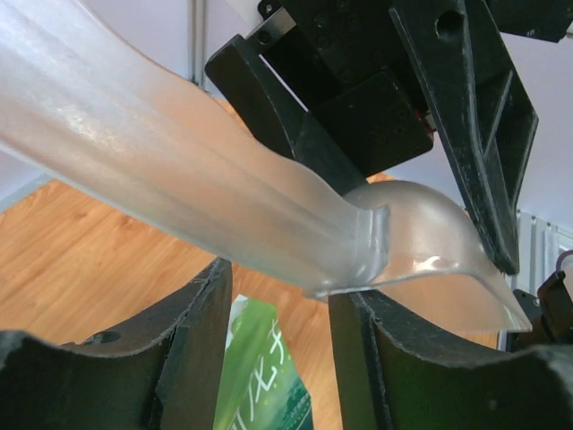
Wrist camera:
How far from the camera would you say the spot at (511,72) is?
14.8 centimeters

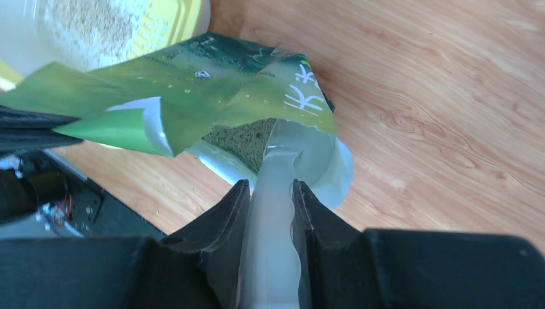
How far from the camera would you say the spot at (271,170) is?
15.6 centimeters

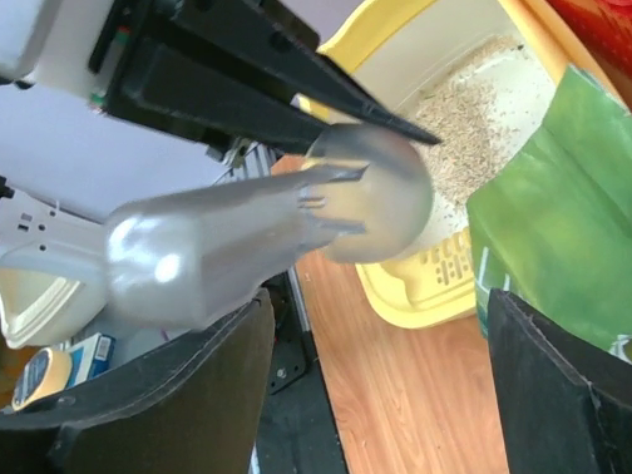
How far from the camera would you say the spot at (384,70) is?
66.1 centimeters

